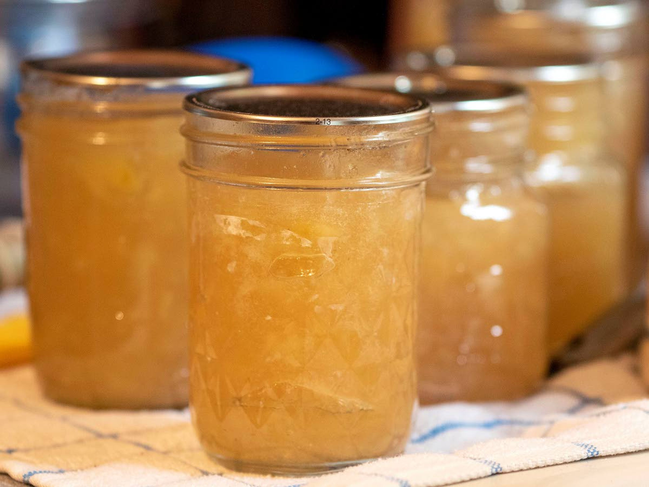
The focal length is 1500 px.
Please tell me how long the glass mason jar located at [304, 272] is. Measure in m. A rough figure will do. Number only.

0.10

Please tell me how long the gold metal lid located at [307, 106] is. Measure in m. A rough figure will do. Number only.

0.07

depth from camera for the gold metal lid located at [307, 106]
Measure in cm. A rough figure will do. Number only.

42

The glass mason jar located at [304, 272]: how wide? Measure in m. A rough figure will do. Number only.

0.06

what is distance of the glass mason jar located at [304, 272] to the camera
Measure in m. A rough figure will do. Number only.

0.40

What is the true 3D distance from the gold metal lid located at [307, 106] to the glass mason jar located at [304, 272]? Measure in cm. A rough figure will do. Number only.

5

